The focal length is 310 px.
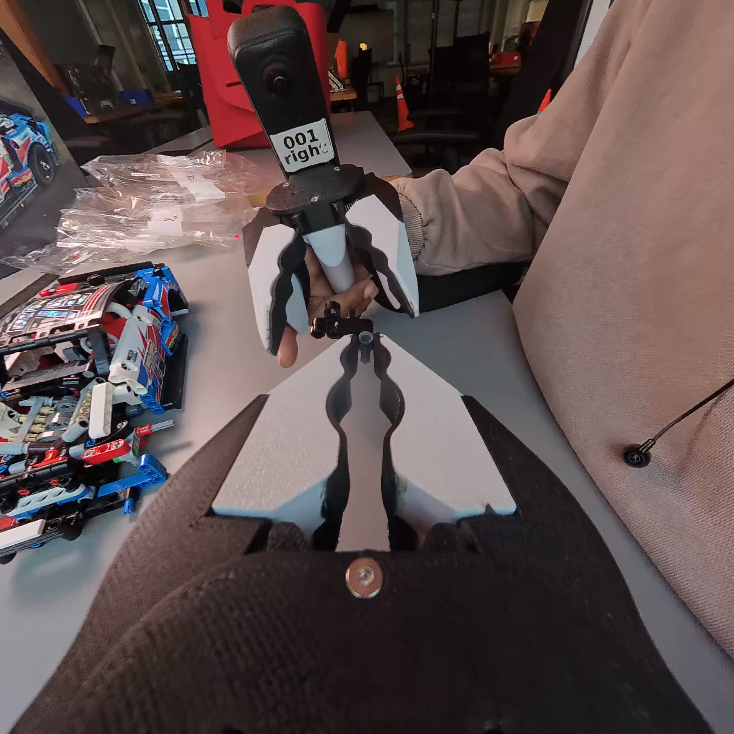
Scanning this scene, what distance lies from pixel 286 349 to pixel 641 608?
0.228m

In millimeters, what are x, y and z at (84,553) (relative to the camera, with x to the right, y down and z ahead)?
(-161, 106, 176)

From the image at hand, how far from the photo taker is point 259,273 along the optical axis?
181mm

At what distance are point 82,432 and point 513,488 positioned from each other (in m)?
0.250

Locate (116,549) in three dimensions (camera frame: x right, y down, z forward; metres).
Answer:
(-0.143, 0.104, 0.176)

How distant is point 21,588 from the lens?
16.5 cm

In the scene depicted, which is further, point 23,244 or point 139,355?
point 23,244

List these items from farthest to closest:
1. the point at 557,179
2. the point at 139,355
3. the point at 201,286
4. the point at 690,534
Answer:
the point at 201,286, the point at 557,179, the point at 139,355, the point at 690,534

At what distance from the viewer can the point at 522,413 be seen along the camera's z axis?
22.5 centimetres

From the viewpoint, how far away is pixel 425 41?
3.977m

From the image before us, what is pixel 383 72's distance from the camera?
161.70 inches

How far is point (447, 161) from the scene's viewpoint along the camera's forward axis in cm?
90.2

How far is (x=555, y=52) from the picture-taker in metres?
0.810

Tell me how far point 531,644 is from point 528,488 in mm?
31

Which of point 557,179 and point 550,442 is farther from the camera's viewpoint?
point 557,179

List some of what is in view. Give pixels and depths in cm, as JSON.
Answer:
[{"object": "grey counter", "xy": [457, 357], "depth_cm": 27.1}, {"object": "partly built lego car", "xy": [91, 385], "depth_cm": 22.0}, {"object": "beige sleeve", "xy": [476, 222], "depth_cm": 31.0}]

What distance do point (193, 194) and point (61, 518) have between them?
46.3 cm

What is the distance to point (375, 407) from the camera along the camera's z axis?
9.37 inches
